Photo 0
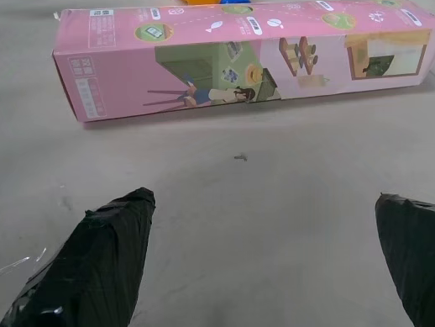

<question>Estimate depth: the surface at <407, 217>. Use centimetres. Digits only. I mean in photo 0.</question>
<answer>8.2</answer>
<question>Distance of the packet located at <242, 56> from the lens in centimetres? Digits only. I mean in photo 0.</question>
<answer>21.0</answer>
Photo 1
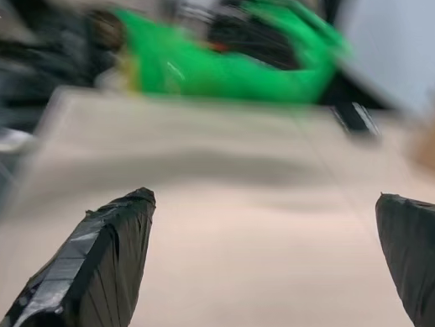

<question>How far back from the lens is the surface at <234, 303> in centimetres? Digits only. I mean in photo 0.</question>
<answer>14.6</answer>
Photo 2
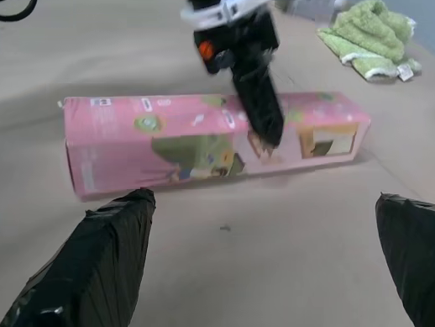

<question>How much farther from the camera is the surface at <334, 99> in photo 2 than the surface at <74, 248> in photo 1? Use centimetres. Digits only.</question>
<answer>24.8</answer>
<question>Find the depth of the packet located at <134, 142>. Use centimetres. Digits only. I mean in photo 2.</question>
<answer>23.0</answer>
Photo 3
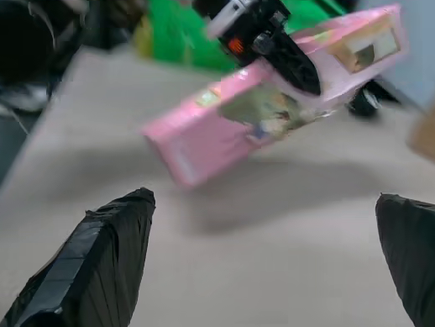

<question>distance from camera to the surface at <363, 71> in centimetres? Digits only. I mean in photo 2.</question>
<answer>47.4</answer>
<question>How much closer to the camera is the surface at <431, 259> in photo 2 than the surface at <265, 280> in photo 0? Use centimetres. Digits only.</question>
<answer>8.4</answer>
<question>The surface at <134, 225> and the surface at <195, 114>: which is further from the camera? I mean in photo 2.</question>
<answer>surface at <195, 114></answer>
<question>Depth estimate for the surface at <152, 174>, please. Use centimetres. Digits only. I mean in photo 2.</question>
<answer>25.3</answer>
